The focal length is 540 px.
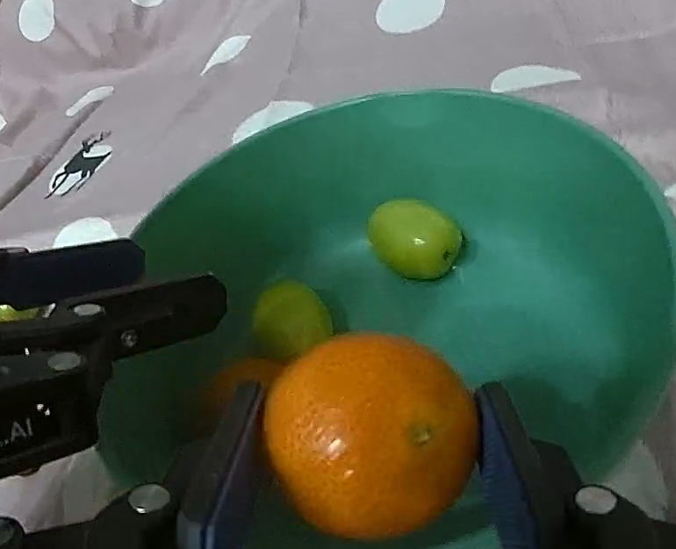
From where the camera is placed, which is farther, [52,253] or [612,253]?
[612,253]

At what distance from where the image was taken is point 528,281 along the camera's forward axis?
23.1 cm

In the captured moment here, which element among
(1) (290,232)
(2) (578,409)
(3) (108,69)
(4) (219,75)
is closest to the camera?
(2) (578,409)

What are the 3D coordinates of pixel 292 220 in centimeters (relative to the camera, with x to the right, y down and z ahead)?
(-2.2, -2.7, 26.5)

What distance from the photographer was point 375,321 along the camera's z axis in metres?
0.250

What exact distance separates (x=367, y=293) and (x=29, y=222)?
0.319 m

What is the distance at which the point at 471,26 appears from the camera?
0.437 m

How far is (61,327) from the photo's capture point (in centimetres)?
10.7

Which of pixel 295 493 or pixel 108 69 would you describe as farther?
pixel 108 69

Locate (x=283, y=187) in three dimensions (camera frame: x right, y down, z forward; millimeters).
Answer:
(-27, -42, 256)

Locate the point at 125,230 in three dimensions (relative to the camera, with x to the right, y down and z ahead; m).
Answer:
(-0.134, -0.027, 0.320)

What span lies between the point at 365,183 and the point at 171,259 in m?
0.101

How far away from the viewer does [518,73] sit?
0.375 m

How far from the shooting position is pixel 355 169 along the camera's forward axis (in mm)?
259

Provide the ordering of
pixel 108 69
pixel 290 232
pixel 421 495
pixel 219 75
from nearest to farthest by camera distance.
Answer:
pixel 421 495, pixel 290 232, pixel 219 75, pixel 108 69

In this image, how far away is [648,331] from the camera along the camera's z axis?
0.497ft

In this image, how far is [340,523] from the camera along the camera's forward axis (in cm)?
9.5

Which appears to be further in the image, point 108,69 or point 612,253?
point 108,69

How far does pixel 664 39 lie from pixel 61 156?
579 mm

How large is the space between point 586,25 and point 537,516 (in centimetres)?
45.7

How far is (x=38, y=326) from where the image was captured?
105mm

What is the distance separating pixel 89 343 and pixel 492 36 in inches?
16.72

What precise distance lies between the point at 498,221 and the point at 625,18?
304 millimetres
